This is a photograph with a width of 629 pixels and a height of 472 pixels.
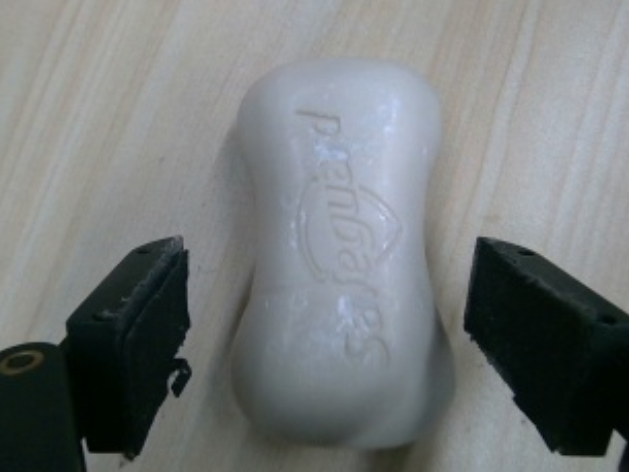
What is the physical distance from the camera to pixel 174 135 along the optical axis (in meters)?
0.14

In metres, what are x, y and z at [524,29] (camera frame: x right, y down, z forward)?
(0.063, -0.062, 0.139)

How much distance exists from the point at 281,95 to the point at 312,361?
61 mm

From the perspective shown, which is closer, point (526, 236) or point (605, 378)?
point (605, 378)

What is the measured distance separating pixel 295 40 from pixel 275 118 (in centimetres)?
4.9

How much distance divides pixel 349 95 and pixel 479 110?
2.04 inches

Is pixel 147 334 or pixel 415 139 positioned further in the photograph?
pixel 415 139

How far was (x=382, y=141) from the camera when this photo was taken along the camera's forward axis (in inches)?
4.03

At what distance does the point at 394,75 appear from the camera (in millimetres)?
107

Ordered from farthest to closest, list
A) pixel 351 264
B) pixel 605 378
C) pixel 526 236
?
pixel 526 236 > pixel 351 264 > pixel 605 378

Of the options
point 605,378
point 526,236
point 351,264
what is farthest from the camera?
point 526,236

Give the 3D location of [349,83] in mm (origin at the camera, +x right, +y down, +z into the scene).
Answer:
(8, -35, 105)

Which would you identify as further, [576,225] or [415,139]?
[576,225]

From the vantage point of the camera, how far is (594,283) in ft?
0.42

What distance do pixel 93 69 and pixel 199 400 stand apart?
0.11 m

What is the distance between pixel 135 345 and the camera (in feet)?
0.22

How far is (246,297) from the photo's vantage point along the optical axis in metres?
0.13

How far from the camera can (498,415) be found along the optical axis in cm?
12.2

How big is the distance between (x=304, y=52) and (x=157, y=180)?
0.06 metres

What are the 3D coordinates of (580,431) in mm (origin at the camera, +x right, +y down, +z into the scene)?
(41, 30, 71)

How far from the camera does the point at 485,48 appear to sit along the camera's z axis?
0.14 metres

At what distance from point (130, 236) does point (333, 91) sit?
7.3 centimetres

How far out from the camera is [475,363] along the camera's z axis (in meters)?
0.12
